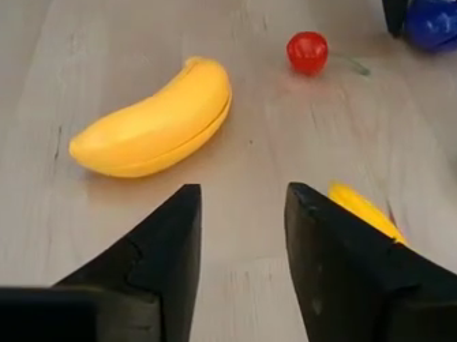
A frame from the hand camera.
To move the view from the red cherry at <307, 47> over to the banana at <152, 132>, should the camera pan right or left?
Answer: left
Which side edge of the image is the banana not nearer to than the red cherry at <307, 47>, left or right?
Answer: right
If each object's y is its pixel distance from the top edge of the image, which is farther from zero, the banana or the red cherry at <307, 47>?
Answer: the banana
